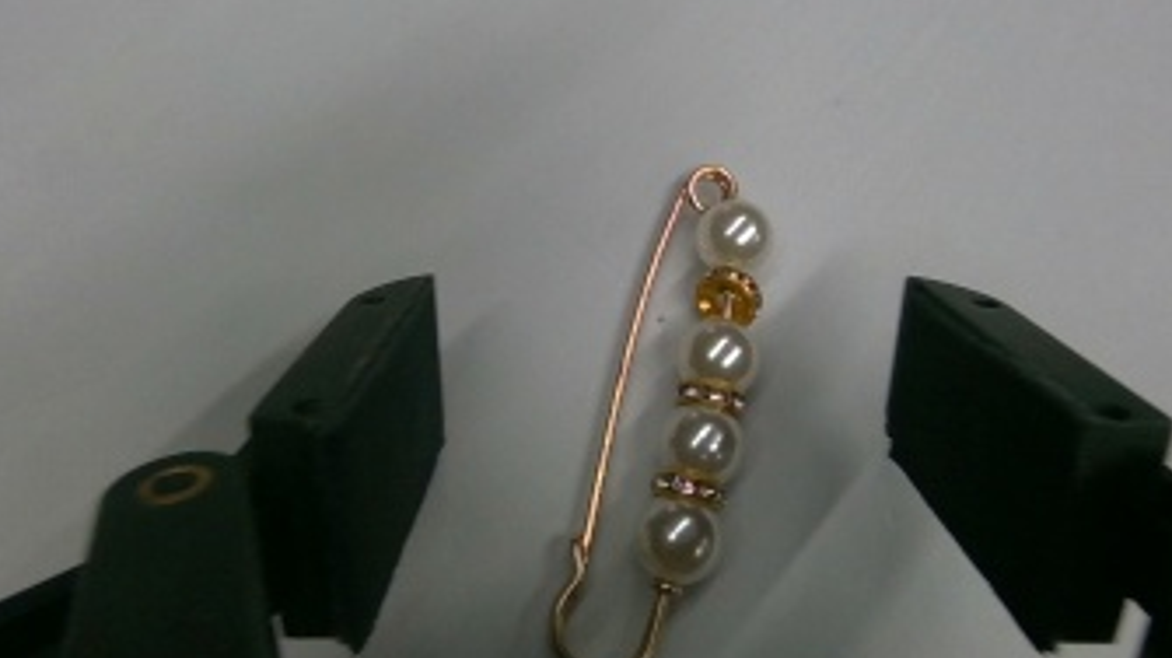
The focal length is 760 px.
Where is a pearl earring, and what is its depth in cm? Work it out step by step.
Pixel: (732, 236)
Edges: (609, 412), (741, 447)
Size in pixels = sqrt((741 - 609)^2 + (447 - 412)^2) = 137 px
Physical size ≈ 2.0 cm
Distance = focal length * physical size / size in pixels = 760 * 2.0 / 137 = 11.1 cm
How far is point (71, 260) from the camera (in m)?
0.116
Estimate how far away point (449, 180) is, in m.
0.126
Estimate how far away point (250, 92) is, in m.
0.128
